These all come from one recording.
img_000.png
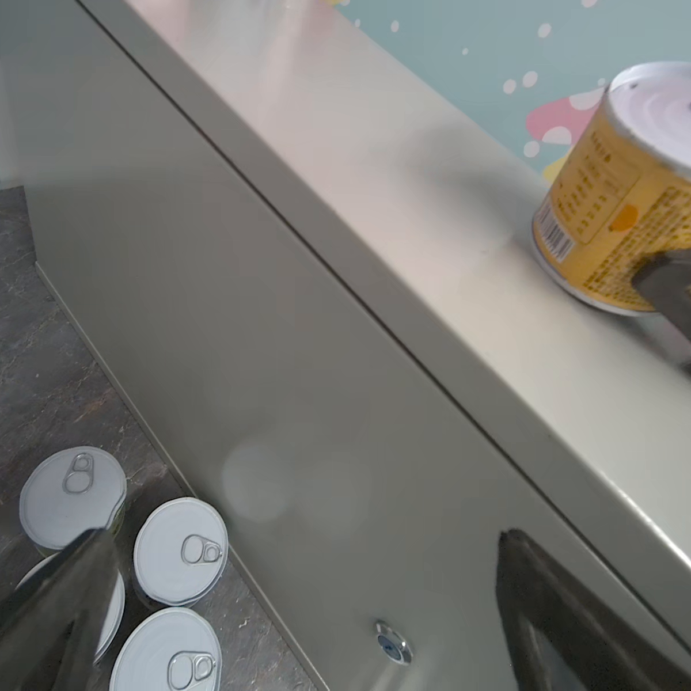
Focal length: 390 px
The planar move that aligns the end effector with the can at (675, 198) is 127mm right and 67mm up.
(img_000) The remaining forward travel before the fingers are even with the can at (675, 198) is 72mm.
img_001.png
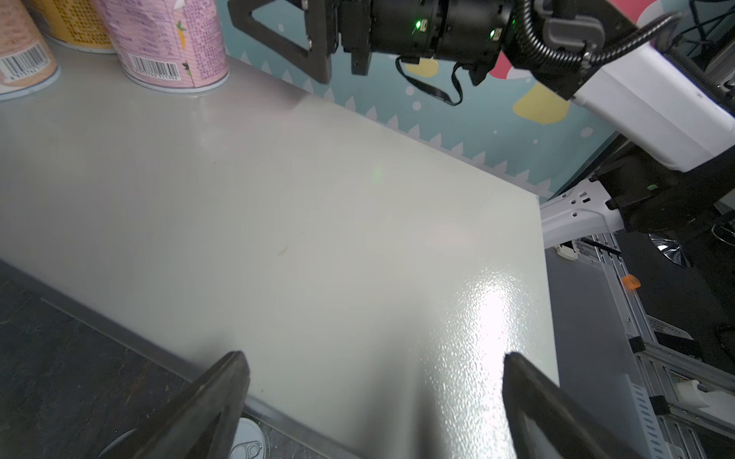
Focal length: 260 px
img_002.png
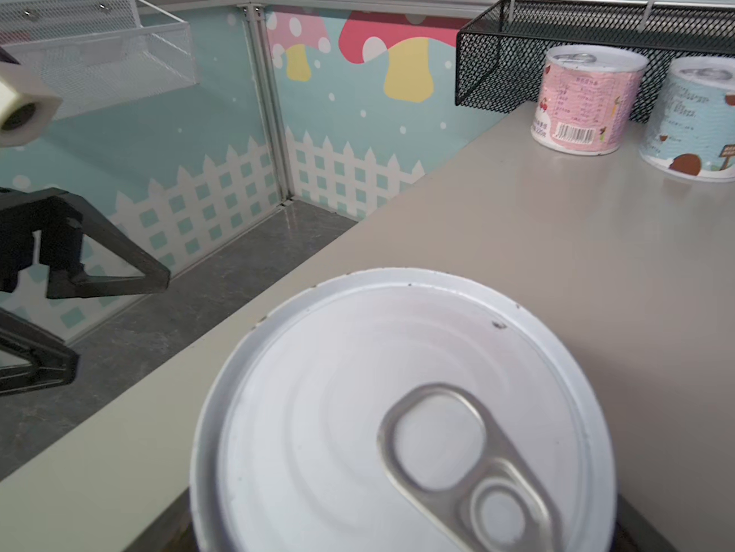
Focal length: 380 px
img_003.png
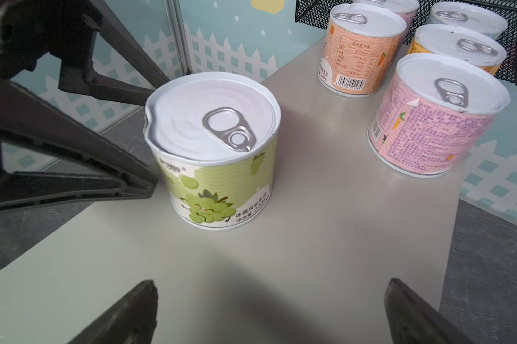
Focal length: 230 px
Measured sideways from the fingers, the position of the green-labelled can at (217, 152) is 24mm left.
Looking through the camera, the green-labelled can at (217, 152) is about 113mm away.
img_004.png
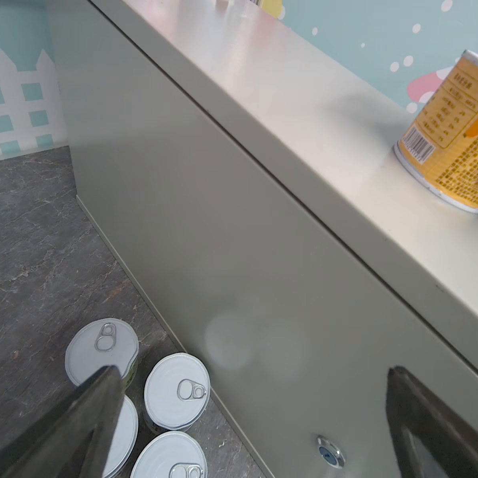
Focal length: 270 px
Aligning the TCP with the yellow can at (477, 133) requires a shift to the right.
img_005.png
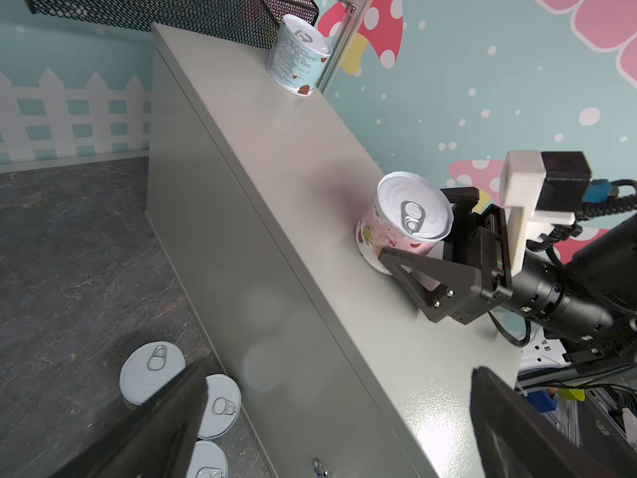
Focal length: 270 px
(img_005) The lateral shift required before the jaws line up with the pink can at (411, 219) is 68mm right.
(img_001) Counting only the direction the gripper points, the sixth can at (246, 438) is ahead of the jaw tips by 105mm.
